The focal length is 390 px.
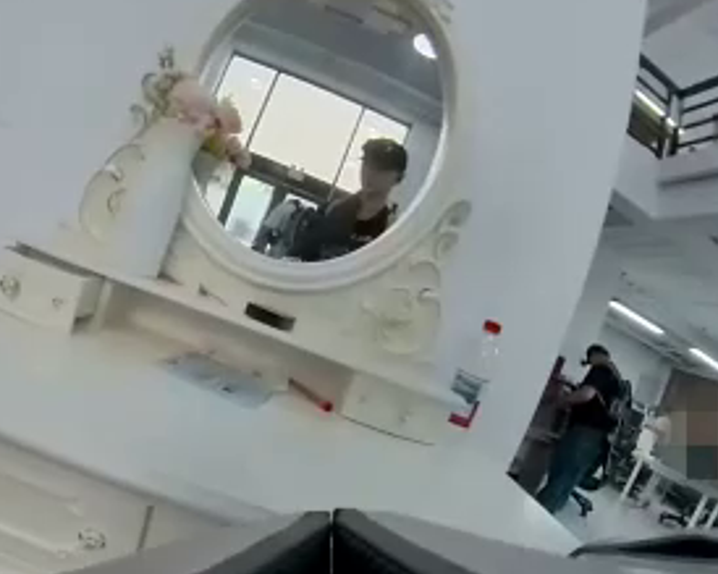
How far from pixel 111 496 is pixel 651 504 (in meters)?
5.624

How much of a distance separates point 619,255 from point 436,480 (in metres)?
4.089

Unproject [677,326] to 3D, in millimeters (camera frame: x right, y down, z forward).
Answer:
(3622, 360, 3843)

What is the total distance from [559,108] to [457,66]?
26.0cm

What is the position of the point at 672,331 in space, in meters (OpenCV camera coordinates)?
(3.621, 0.428, 3.922)

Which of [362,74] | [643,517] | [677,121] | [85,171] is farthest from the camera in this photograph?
[643,517]

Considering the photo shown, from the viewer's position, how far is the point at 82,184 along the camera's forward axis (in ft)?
1.957

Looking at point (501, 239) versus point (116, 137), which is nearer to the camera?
point (116, 137)

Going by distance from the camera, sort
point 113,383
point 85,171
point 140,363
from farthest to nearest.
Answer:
point 85,171 → point 140,363 → point 113,383

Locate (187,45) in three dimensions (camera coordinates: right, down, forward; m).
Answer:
(-0.286, -0.422, 0.599)

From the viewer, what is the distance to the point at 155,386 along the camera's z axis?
404mm

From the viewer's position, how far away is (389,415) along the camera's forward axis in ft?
1.871

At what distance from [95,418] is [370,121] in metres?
0.648

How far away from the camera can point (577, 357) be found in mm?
3599

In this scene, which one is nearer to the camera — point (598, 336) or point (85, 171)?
point (85, 171)

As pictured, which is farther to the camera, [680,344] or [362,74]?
[680,344]

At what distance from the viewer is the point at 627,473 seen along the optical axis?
374.1 centimetres

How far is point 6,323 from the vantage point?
1.196ft

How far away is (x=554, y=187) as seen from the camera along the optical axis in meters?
0.782

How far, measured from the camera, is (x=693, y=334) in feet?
12.381

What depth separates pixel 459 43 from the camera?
701mm

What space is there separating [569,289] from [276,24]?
78.6cm

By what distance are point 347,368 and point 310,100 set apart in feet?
1.575
